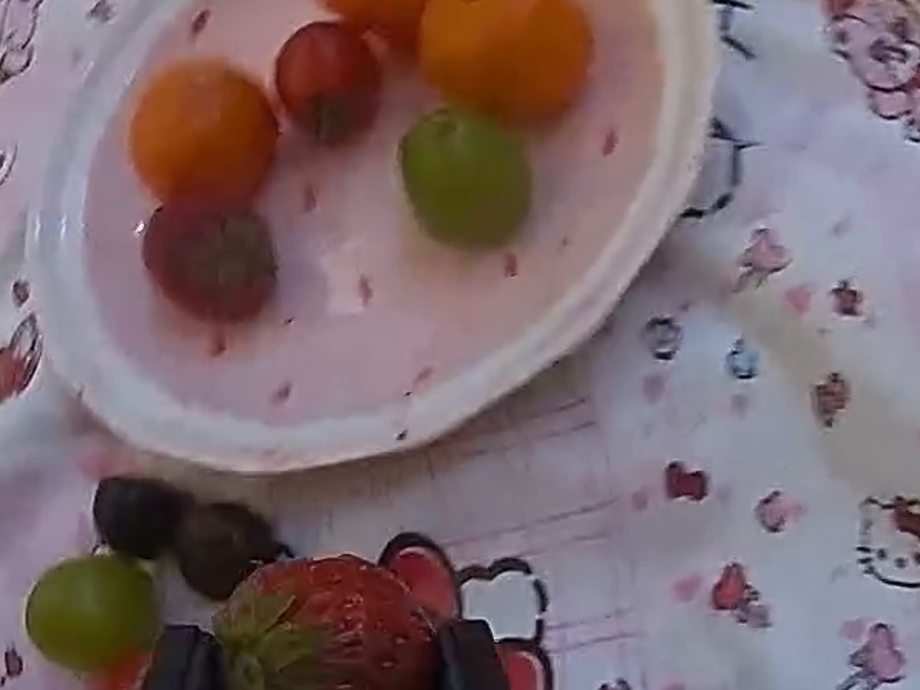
Looking at the small red tomato near column 324, row 64, how wide is it? A rough figure will do. -> roughly 0.03 meters
How far would I have to move to get from the strawberry near column 324, row 641 to the pink oval plate near column 392, row 335 in a straight line? A rough figure will do. -> roughly 0.13 meters
Distance of the strawberry near column 324, row 641 from the lens? A rough figure will do. -> roughly 0.11 meters
Quick one: depth of the pink oval plate near column 392, row 335? A rough figure will do. -> roughly 0.23 meters
